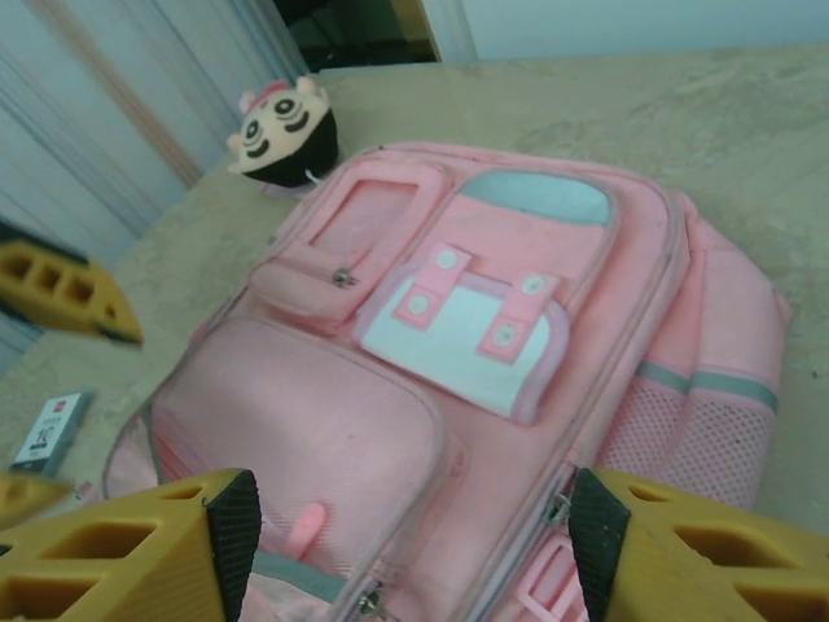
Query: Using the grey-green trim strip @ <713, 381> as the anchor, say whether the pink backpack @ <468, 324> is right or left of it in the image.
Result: left
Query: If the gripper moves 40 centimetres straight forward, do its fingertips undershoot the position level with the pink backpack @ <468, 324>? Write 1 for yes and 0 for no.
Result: 0
